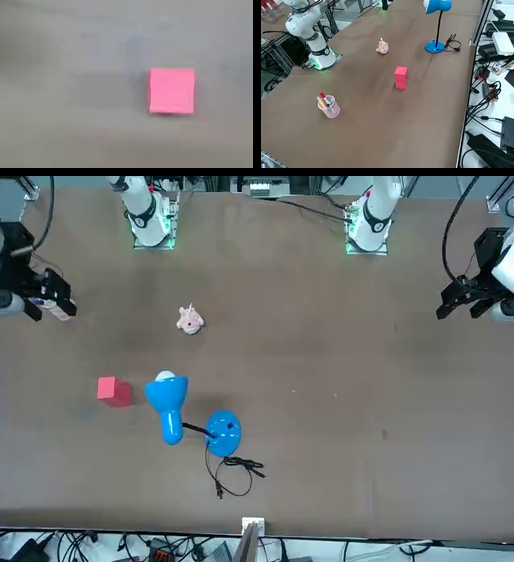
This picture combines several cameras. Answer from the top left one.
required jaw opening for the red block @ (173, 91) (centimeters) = 6.4
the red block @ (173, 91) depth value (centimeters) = 47.8
